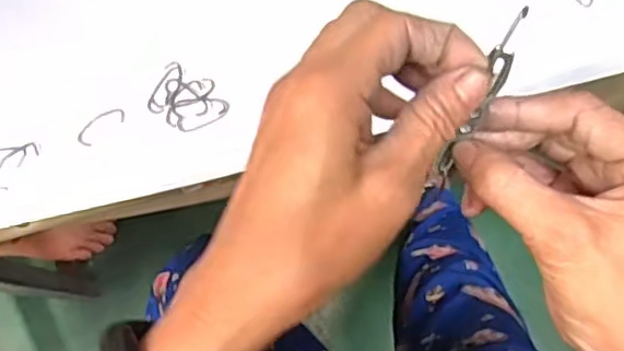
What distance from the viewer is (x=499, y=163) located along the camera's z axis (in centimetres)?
27.4

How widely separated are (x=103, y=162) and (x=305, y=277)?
0.808 feet

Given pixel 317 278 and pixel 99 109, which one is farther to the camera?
pixel 99 109

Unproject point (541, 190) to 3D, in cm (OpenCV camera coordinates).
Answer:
(8.4, 0.5, 26.7)

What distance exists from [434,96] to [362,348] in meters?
0.977

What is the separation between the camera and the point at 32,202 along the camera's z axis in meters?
0.424

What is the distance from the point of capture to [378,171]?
0.229 m

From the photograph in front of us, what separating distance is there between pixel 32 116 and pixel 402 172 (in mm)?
289

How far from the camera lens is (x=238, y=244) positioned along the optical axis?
0.224 metres

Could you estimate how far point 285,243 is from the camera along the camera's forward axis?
22.2 centimetres

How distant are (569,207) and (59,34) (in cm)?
33.3

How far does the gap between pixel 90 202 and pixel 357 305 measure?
2.606 ft

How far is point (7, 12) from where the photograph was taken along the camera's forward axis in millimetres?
445

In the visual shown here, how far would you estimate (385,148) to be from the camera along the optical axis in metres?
0.237

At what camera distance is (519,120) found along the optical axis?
0.905ft

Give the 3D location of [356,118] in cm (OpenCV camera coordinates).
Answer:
(1.4, -1.9, 22.8)

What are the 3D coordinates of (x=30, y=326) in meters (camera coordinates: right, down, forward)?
(-0.468, 0.249, 1.144)

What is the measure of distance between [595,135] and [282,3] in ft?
0.796

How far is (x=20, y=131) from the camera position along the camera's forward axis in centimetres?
42.7
